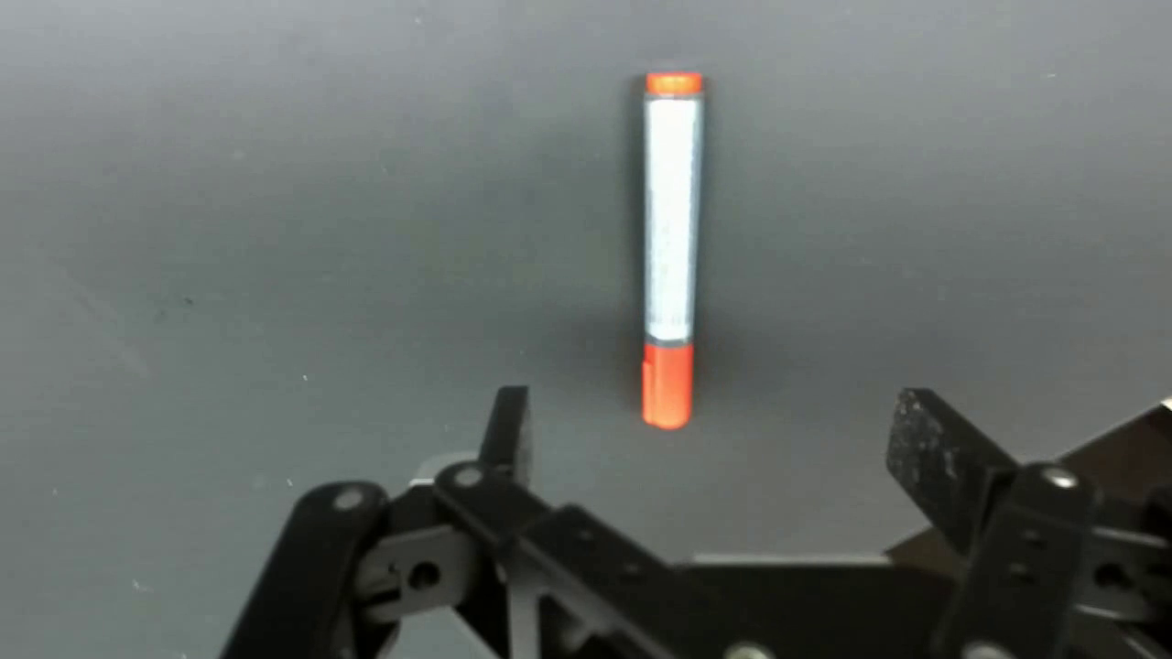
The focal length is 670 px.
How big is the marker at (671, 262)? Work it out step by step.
Physical span ≈ 12.8 cm
Edge pixels: (671, 428), (673, 72)
Apparent span = √((673 - 671)² + (428 - 72)²) = 356 px
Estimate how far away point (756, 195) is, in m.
0.234
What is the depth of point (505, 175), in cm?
23.4
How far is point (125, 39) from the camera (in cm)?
22.0
